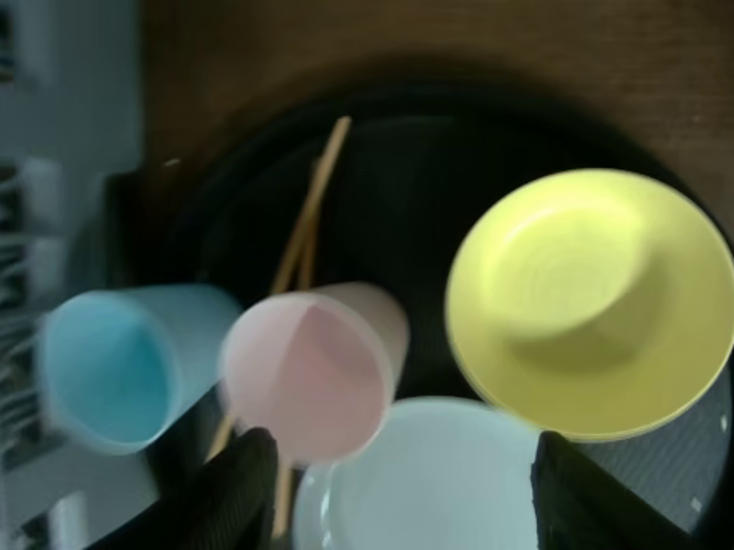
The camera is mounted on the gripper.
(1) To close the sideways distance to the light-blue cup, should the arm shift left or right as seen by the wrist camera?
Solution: left
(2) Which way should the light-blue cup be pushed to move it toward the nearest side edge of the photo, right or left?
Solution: left
